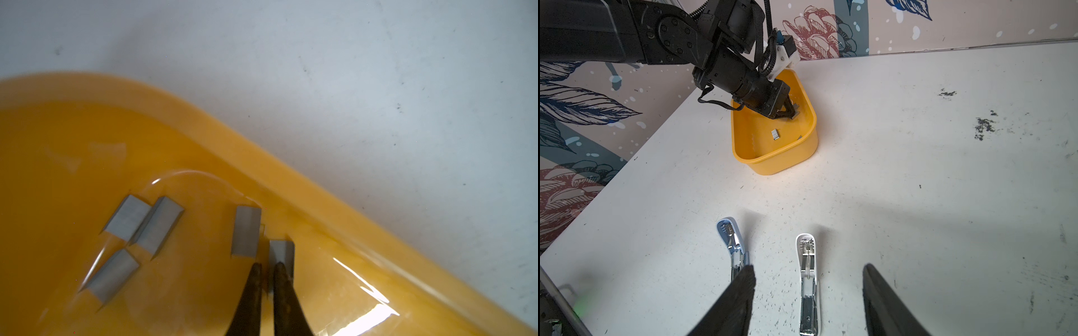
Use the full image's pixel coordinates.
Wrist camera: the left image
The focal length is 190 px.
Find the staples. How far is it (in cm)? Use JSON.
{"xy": [246, 231], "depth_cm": 9.7}
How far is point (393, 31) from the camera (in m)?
0.107
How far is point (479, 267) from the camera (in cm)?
10.2
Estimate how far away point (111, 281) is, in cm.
9.4
